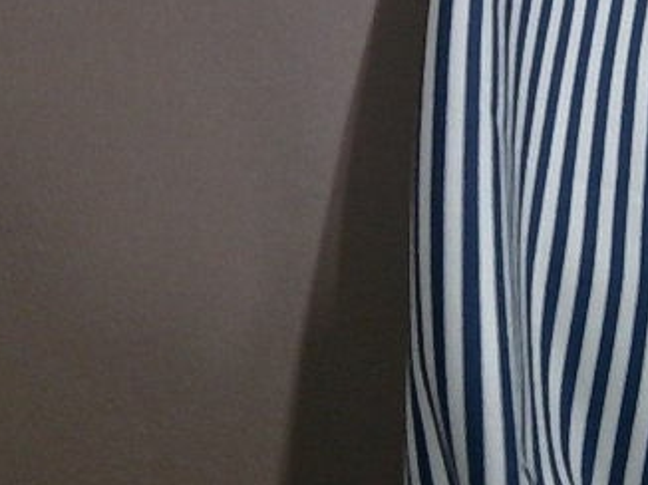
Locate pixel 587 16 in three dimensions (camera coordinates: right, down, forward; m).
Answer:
(0.061, -0.053, 0.208)

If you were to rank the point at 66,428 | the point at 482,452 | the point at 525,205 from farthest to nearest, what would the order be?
the point at 525,205, the point at 66,428, the point at 482,452

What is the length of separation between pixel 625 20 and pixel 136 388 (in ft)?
0.444

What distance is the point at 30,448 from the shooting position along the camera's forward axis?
0.175 meters

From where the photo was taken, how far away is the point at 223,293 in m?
0.184

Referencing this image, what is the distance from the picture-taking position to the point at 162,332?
0.181m

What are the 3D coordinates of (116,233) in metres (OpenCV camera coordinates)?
(-0.039, -0.002, 0.181)

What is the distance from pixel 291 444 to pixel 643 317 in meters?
0.082

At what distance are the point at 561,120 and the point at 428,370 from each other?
77 millimetres

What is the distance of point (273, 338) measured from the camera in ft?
0.609

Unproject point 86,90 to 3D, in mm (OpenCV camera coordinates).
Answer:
(-45, -29, 182)

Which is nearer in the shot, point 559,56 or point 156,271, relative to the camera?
point 156,271

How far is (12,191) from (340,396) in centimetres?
7.3

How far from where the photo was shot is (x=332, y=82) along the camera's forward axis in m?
0.193

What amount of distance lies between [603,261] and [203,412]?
91mm

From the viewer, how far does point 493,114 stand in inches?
6.73

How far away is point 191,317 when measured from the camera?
183 mm

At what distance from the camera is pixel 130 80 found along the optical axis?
0.184 meters

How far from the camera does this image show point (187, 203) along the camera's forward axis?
0.605 feet

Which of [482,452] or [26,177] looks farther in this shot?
[26,177]

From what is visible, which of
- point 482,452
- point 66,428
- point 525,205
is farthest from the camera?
point 525,205
